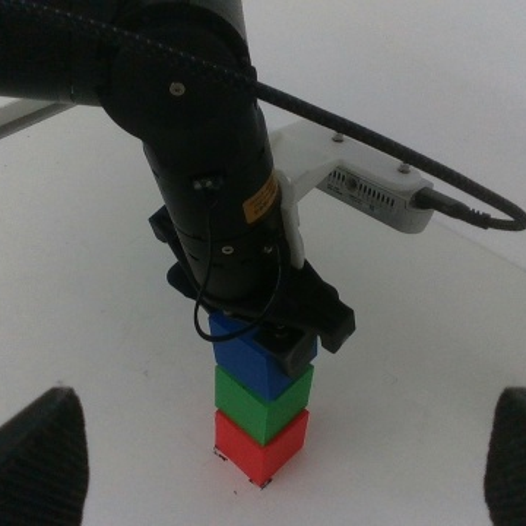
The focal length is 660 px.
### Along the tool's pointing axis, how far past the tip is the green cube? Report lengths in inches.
Approximately 10.9 inches.

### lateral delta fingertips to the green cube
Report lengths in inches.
For the green cube: 0.1 inches left.

